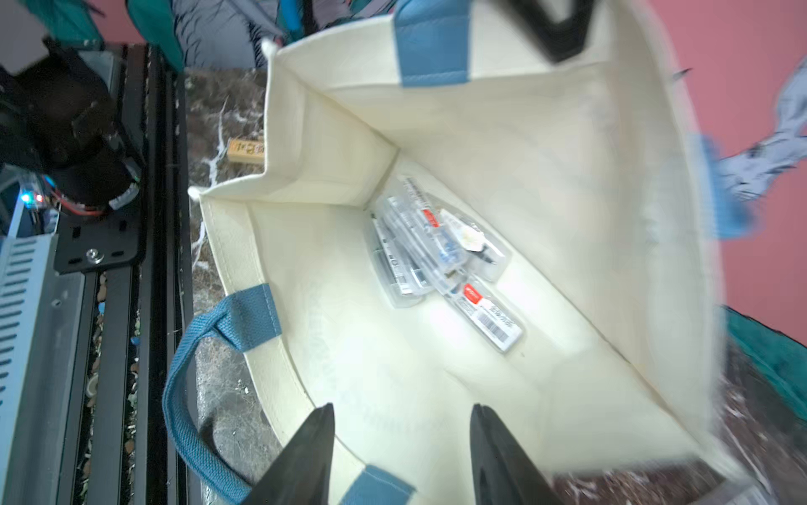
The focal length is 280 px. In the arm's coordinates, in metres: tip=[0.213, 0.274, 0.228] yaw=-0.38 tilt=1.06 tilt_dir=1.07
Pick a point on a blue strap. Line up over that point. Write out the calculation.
Blue strap: at (433, 23)
Spot straight below the gripper: (366, 439)
Gap right in the image: about 0.002 m
Gap up in the image: about 0.144 m
Image right, in the arm's axes = (cos(yaw), sin(yaw)) = (cos(-0.38), sin(-0.38)) = (0.929, -0.371)
Image up, in the arm's axes = (-sin(yaw), cos(yaw)) = (0.371, 0.929)
Move = gap right * image right + gap up * image up = 0.002 * (0.929, -0.371) + 0.144 * (0.371, 0.929) = (0.055, 0.133) m
Target = tip + move = (0.213, 0.274) + (0.055, 0.133) = (0.268, 0.407) m
Length of the move = sqrt(0.055^2 + 0.133^2) = 0.144 m
Lined up to begin with (within 0.02 m)? 0.144 >= 0.02, so no
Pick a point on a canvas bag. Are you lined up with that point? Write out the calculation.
Canvas bag: at (550, 148)
Spot straight below the gripper: (366, 439)
Gap right in the image: about 0.101 m
Gap up in the image: about 0.154 m
Image right, in the arm's axes = (cos(yaw), sin(yaw)) = (cos(-0.38), sin(-0.38)) = (0.929, -0.371)
Image up, in the arm's axes = (-sin(yaw), cos(yaw)) = (0.371, 0.929)
Move = gap right * image right + gap up * image up = 0.101 * (0.929, -0.371) + 0.154 * (0.371, 0.929) = (0.151, 0.106) m
Target = tip + move = (0.213, 0.274) + (0.151, 0.106) = (0.364, 0.380) m
Length of the move = sqrt(0.151^2 + 0.106^2) = 0.184 m
Lined up (within 0.02 m)? 0.184 >= 0.02, so no
